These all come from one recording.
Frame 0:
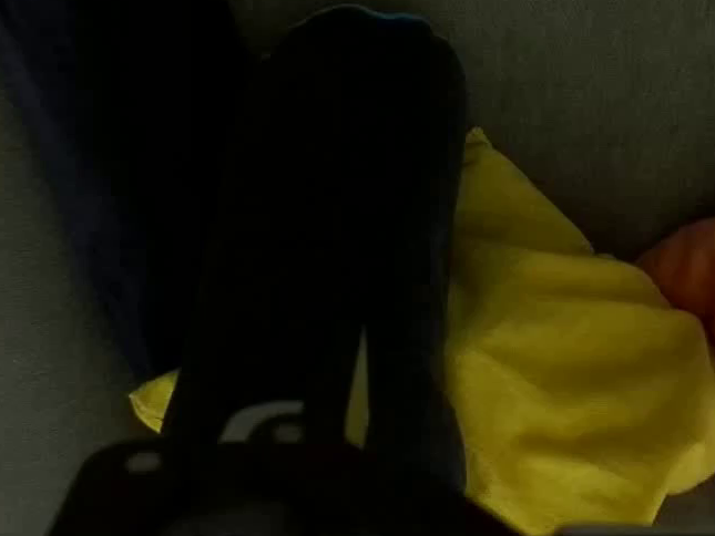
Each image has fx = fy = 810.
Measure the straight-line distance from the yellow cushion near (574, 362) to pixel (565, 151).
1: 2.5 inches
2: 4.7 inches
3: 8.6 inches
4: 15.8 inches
3
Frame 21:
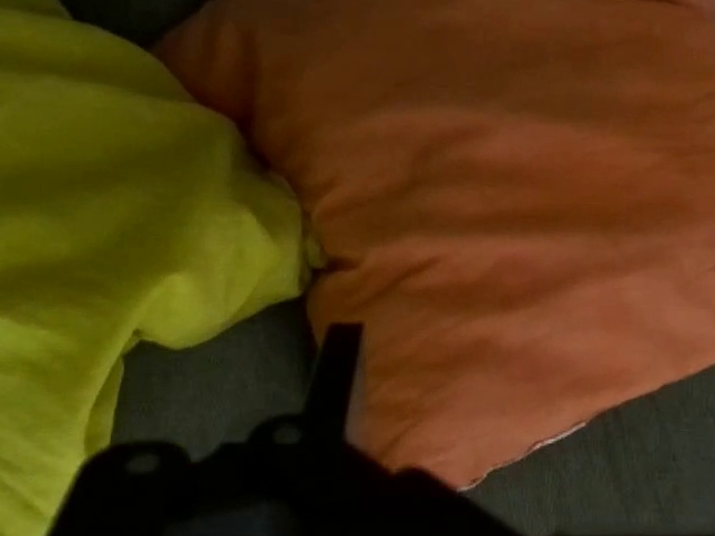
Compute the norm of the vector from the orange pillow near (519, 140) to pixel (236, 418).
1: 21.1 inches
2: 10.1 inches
2
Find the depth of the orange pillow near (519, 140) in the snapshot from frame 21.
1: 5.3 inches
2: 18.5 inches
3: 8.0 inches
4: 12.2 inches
2
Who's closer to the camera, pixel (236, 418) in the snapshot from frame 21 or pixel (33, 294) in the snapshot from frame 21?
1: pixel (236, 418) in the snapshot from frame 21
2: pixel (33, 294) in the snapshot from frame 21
2
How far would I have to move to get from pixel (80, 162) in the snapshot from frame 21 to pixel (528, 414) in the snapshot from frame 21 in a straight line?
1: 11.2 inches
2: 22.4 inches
1
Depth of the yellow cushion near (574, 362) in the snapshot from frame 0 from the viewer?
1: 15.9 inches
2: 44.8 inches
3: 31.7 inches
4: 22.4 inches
4
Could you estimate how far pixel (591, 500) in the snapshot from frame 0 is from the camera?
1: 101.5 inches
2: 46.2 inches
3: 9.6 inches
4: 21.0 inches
4
